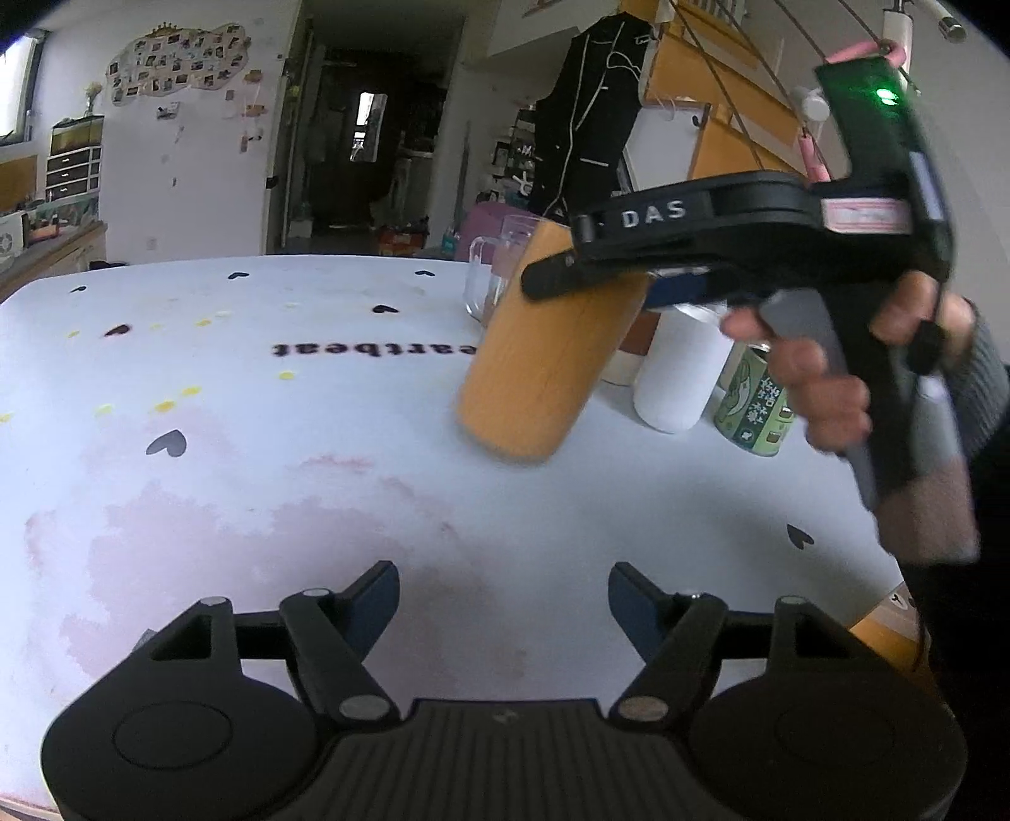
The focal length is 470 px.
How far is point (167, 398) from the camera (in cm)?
27.1
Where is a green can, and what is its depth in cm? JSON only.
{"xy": [755, 417], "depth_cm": 36.9}
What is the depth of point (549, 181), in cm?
118.4
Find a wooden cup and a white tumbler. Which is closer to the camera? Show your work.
Wooden cup: pixel (541, 357), depth ~ 21.1 cm
White tumbler: pixel (689, 352), depth ~ 32.6 cm
Depths: 21.1 < 32.6
Closer: wooden cup
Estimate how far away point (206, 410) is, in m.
0.271
